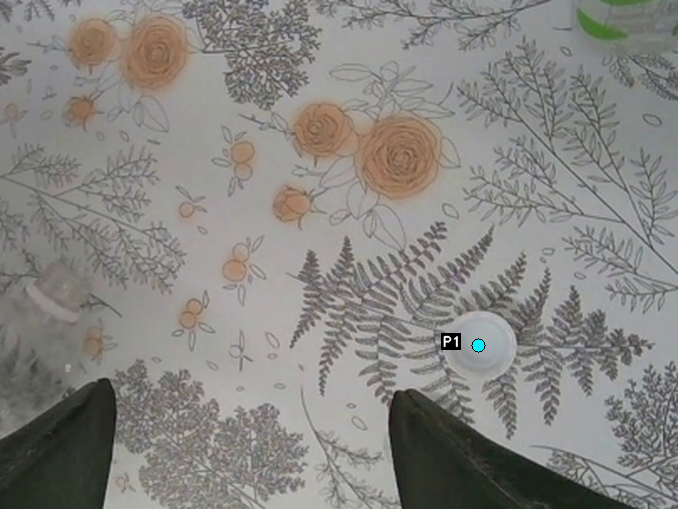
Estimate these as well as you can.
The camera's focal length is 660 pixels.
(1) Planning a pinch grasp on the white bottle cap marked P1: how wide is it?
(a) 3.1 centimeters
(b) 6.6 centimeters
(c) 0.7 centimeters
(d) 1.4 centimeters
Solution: a
